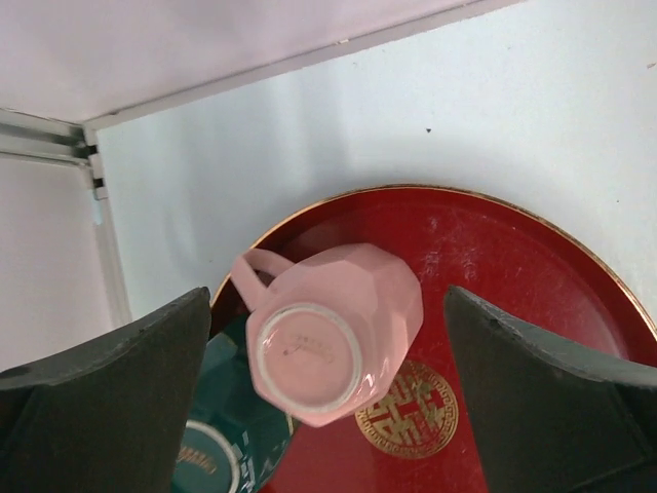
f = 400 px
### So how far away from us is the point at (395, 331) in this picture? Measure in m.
~0.177 metres

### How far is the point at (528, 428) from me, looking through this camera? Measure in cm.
~8.9 centimetres

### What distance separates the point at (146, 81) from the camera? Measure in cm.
~29.0 centimetres

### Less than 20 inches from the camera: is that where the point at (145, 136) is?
yes

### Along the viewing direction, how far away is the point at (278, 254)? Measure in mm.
~285 millimetres

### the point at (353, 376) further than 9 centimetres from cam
yes

